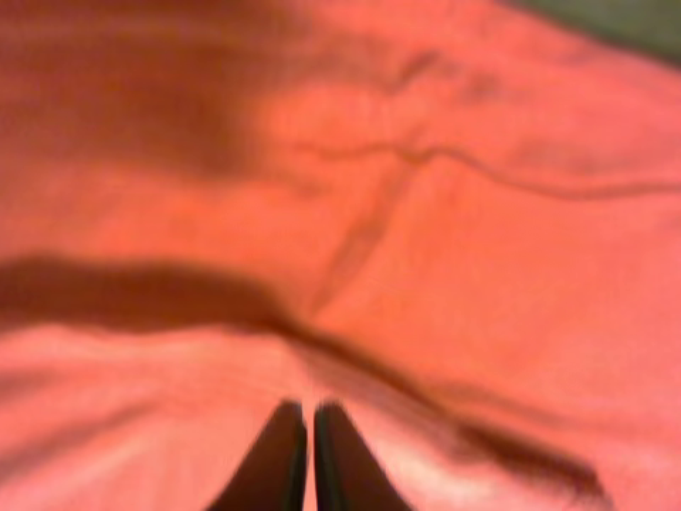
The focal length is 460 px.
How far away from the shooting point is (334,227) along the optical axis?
0.501 ft

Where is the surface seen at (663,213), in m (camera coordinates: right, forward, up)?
(0.103, 0.154, 0.013)

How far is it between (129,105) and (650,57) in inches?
6.33

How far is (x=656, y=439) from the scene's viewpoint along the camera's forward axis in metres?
0.172

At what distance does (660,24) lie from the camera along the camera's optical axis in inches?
5.58

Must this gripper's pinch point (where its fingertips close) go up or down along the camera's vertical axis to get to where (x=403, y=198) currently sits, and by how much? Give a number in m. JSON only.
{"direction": "up", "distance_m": 0.053}

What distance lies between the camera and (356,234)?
153 millimetres

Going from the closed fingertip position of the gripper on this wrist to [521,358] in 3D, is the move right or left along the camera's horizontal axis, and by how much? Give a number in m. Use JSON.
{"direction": "right", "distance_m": 0.069}

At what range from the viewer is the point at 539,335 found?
16.3 centimetres

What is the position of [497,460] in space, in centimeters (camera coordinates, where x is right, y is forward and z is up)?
(5.7, 17.3, -7.5)

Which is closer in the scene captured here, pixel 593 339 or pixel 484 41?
pixel 484 41

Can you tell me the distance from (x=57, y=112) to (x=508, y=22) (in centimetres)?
14.4

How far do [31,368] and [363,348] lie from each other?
12.3cm

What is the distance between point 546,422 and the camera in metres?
0.170

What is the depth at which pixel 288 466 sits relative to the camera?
0.215ft

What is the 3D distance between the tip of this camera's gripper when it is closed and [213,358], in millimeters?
78

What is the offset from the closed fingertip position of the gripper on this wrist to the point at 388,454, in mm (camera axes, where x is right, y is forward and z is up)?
(24, 77, -39)

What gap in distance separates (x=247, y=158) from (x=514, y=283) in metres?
0.098

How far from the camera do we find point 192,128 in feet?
0.475

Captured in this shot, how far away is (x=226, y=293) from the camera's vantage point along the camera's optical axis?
6.18 inches

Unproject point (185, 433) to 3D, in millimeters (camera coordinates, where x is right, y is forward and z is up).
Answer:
(-58, 169, -67)

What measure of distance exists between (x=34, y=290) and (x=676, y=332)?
22.3 centimetres

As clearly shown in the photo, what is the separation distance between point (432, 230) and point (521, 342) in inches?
2.00

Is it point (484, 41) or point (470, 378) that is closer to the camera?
point (484, 41)
